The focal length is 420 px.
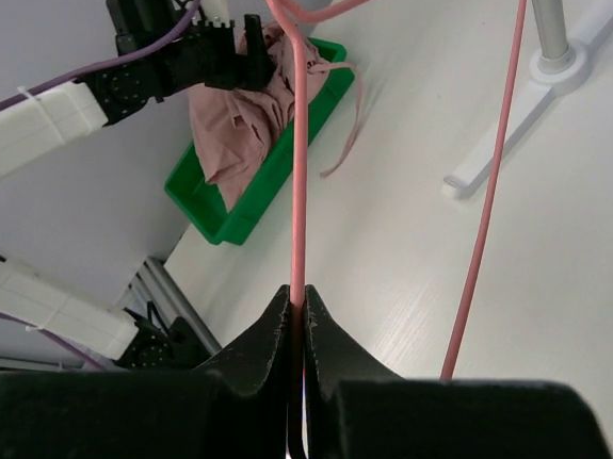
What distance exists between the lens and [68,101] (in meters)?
0.44

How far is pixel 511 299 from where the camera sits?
1.377ft

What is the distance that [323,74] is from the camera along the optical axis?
24.00 inches

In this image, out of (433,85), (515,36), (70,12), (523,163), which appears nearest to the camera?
(523,163)

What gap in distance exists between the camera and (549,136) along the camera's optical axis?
1.496ft

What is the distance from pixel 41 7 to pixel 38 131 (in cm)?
31.1

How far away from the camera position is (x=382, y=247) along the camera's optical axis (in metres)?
0.54

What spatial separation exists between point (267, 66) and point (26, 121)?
31.7 centimetres

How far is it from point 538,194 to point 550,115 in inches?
3.80

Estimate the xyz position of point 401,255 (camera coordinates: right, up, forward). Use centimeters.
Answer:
(11.7, -3.2, 51.5)

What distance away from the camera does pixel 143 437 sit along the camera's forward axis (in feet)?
0.10

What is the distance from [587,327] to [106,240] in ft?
2.59

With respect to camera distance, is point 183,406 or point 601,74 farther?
point 601,74

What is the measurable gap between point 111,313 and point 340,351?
533 mm

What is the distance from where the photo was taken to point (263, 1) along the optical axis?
80.6 centimetres

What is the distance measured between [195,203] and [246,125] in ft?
0.68

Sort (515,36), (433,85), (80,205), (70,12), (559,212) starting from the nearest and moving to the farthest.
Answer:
(559,212), (515,36), (433,85), (70,12), (80,205)

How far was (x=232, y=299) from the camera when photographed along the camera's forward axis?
672 millimetres

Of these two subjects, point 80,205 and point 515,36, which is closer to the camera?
point 515,36

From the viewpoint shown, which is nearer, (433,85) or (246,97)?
(433,85)

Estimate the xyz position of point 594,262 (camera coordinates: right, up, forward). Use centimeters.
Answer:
(27.0, -3.1, 38.7)

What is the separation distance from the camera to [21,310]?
46.3 cm

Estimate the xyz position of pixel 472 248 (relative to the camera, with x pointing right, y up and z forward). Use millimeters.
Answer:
(185, -21, 463)
